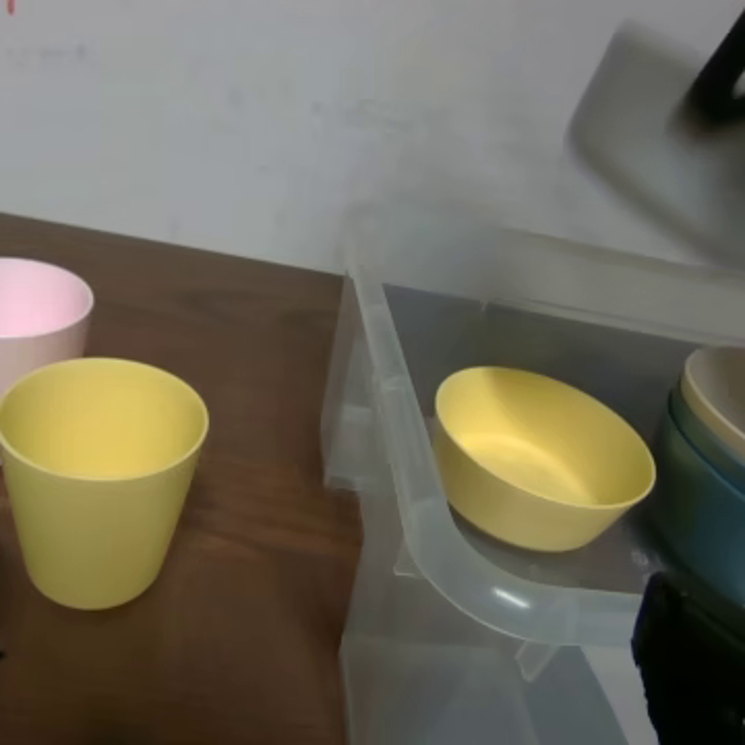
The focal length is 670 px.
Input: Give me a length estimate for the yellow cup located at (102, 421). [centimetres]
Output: approximately 9.9cm
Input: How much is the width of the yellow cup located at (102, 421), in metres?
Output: approximately 0.070m
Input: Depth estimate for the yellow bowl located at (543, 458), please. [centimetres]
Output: approximately 40.9cm
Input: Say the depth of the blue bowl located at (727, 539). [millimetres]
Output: approximately 324mm
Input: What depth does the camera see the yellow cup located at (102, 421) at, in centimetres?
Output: approximately 29.2cm
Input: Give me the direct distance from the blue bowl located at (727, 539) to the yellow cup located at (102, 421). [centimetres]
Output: approximately 30.1cm
